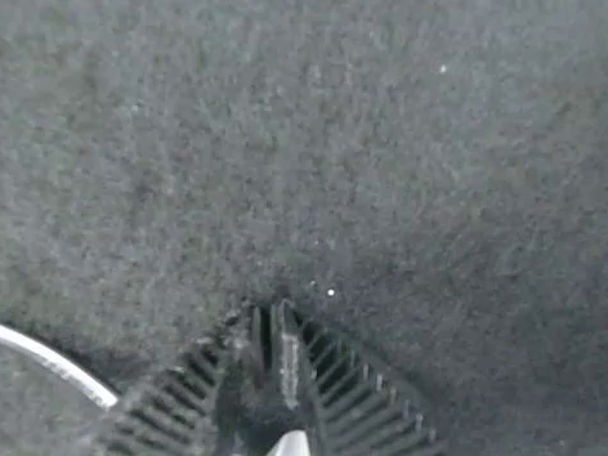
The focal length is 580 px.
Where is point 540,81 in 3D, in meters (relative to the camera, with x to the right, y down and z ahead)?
(0.041, -0.025, 0.103)

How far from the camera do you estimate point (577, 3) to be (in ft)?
0.32

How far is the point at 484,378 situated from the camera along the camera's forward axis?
0.12 meters

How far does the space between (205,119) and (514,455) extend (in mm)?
99

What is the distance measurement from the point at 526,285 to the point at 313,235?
4.3 centimetres

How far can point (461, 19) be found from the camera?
0.332ft

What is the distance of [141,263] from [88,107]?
0.03 metres

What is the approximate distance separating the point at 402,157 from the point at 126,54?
0.05 m

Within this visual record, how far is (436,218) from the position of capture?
0.364 feet

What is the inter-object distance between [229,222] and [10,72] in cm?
4.8

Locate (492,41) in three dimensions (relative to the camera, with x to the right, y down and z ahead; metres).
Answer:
(0.032, -0.032, 0.102)

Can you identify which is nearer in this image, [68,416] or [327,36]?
[327,36]

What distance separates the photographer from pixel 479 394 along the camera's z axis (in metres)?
0.12

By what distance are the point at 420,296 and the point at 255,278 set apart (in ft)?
0.11

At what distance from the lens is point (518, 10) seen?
0.327 ft

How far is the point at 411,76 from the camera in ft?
0.34

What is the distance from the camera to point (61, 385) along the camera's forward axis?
4.92 inches

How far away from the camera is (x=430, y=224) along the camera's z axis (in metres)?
0.11

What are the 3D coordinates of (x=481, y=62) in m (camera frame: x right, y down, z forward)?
(0.031, -0.029, 0.103)
